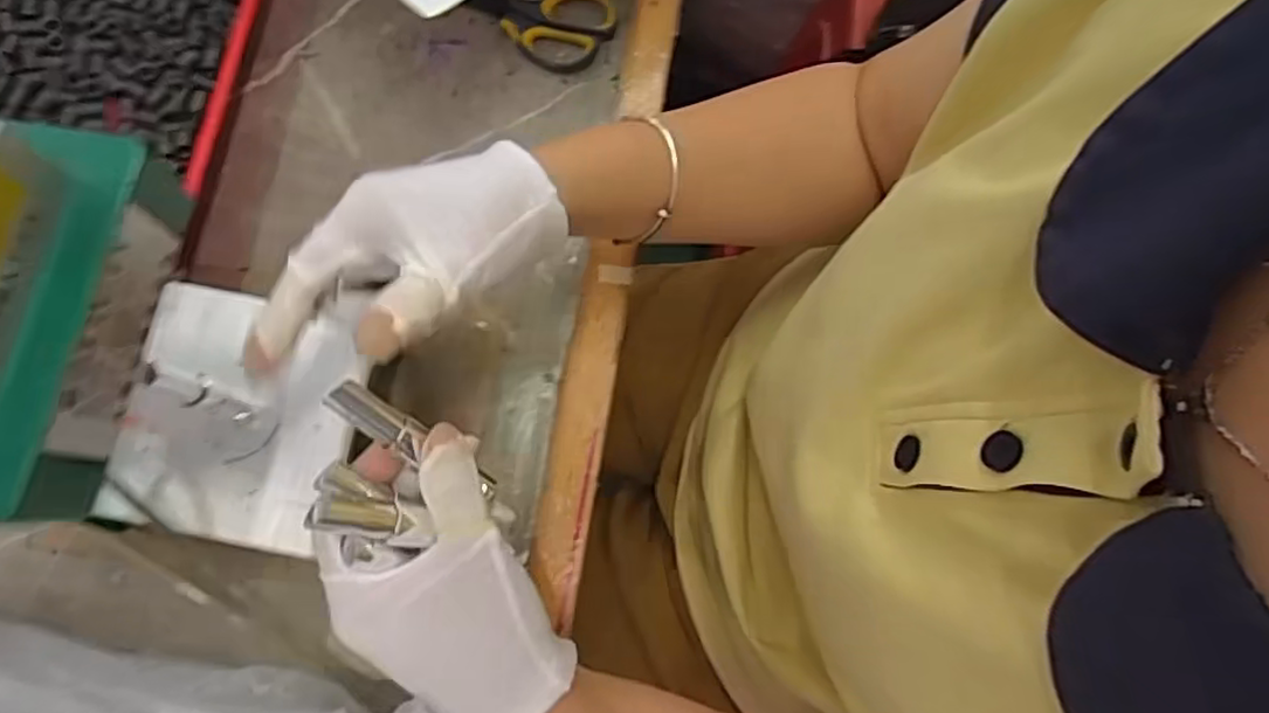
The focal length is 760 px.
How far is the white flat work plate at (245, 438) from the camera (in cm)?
38.1
